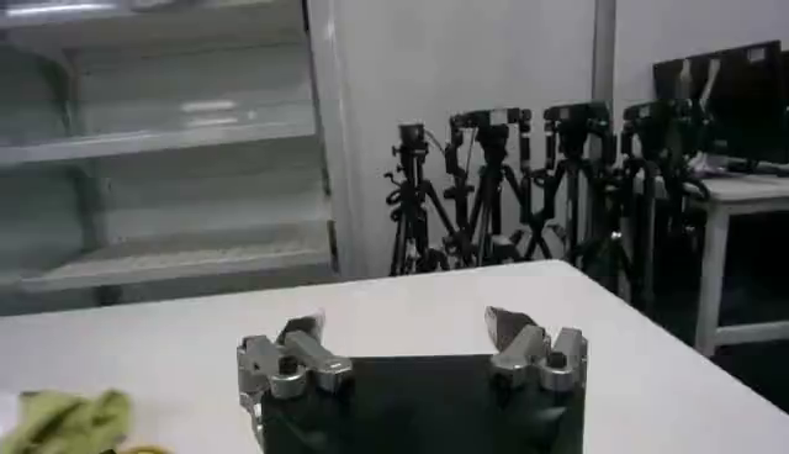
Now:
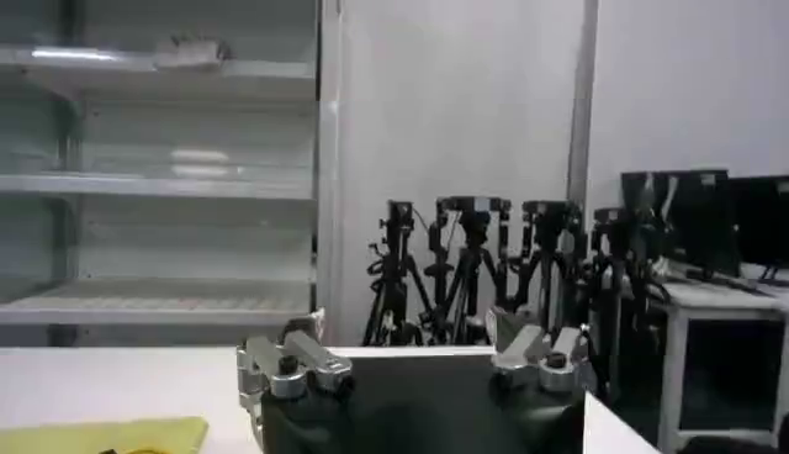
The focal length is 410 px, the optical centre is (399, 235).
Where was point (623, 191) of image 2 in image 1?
[655, 84]
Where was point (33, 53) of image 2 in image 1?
[8, 13]
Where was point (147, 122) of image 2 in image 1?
[140, 75]
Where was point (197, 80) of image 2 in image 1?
[179, 20]
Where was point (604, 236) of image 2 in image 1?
[635, 136]
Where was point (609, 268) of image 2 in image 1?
[641, 171]
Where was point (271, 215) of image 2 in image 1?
[282, 156]
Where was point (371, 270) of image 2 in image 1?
[390, 201]
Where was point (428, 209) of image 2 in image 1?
[441, 129]
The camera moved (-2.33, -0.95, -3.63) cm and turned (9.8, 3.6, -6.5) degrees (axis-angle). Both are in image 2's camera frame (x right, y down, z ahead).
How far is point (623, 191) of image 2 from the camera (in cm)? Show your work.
Match in image 1: (655, 84)
Lens distortion: small
Without the rotation = (655, 84) rotated by (-9.8, -3.6, 6.5) degrees = (622, 189)
Disparity in y = 189 - 191 = -2 px, too small to triangulate
Depth by eye ≈ 188.3 cm
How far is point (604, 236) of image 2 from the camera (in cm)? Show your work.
Match in image 1: (635, 136)
Lens distortion: small
Without the rotation = (635, 136) rotated by (-9.8, -3.6, 6.5) degrees = (603, 234)
Disparity in y = 234 - 236 = -2 px, too small to triangulate
Depth by eye ≈ 153.7 cm
